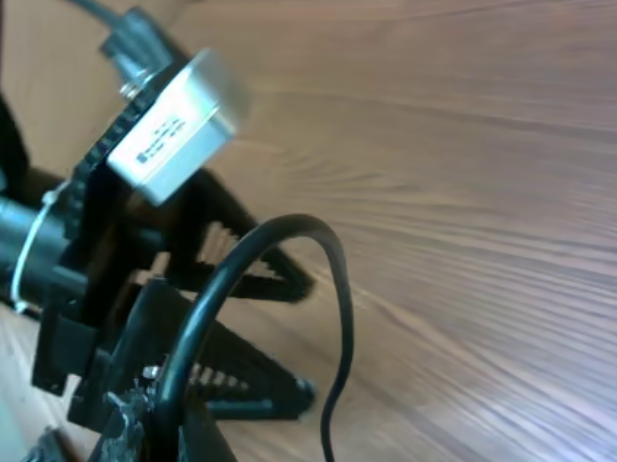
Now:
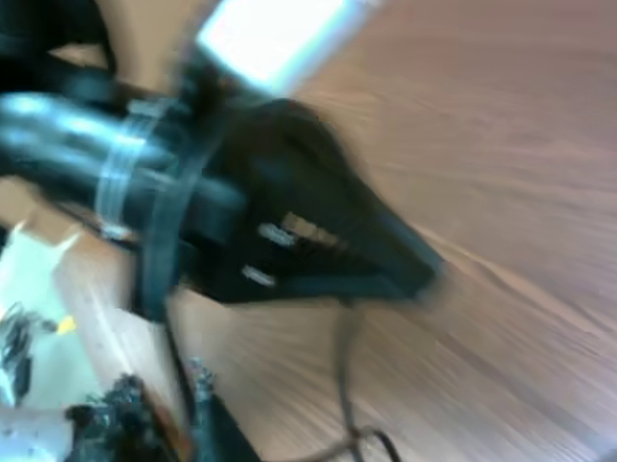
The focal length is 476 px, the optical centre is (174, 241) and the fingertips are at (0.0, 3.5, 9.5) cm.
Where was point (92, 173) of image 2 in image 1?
[4, 258]
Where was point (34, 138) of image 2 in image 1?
out of view
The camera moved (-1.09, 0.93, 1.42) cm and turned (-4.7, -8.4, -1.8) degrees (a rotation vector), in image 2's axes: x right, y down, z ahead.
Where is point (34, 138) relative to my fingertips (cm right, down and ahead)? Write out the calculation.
In image 1: out of view, so can't triangulate
Estimated depth ≈ 18.4 cm
Right of the camera = (x - centre x) * depth / focal length = (34 - 174) * 18.4 / 476 = -5.4 cm
Down from the camera = (y - centre y) * depth / focal length = (138 - 241) * 18.4 / 476 = -4.0 cm
From the fingertips = (right, down, depth) - fingertips = (-5.4, -4.0, 18.4) - (0.0, 3.5, 9.5) = (-5.4, -7.5, 8.9) cm
Is that point where the fingertips would close? no
